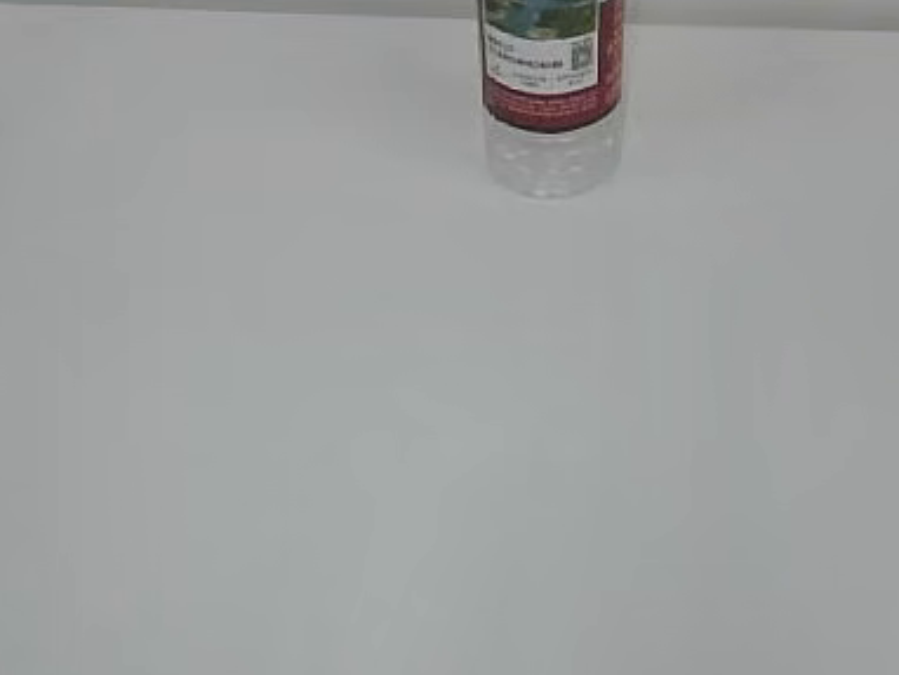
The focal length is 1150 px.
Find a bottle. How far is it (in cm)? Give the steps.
Location: (549, 41)
Edges: (483, 92), (620, 92)
Size in the image = 620 - 483 = 137 px
Real size: about 5.9 cm
Depth = focal length * real size / size in the image = 1150 * 5.9 / 137 = 49.5 cm
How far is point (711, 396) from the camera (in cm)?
44.8
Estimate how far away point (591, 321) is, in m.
0.48
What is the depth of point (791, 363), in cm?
45.7
